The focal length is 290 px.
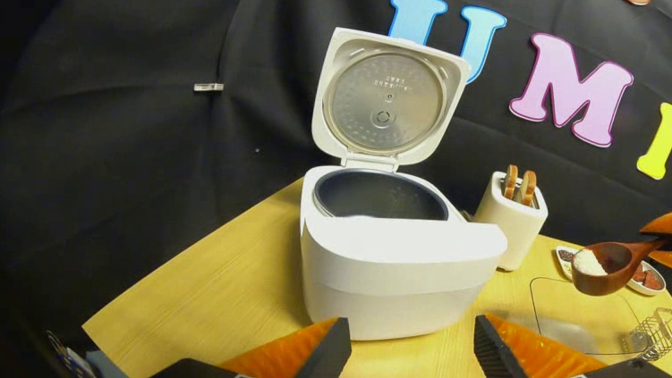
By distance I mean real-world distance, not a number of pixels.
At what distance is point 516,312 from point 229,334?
453mm

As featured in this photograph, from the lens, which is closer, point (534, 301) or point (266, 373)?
point (266, 373)

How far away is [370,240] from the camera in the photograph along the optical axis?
252 millimetres

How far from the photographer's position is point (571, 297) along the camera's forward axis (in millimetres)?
402

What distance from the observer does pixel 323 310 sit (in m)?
0.286

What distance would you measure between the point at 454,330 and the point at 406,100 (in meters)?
0.416

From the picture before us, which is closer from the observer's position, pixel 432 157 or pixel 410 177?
pixel 410 177

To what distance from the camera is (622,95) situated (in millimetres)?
454

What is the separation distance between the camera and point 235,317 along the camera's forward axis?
0.338 meters

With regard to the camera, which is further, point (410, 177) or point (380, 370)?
point (410, 177)

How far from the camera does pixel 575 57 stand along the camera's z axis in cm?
48.4

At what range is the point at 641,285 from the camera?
365mm

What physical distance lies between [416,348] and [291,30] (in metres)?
0.913

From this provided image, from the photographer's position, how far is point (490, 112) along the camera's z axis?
25.17 inches

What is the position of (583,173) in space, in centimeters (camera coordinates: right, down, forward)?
(68.2, -5.4, 57.8)

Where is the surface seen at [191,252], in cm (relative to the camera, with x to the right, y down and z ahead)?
(-26.0, 11.9, 44.3)

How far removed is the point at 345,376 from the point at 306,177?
324mm
